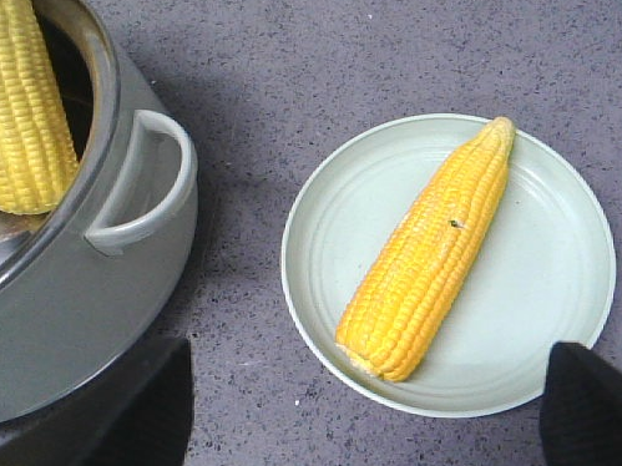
The horizontal offset in the image from the tool tip to the plate is 10.1cm right.
The horizontal offset in the image from the tool tip to the corn seen at (x=397, y=309) is 1.4cm right.
The fingertips would draw level with the plate after a forward move of 23.1cm.
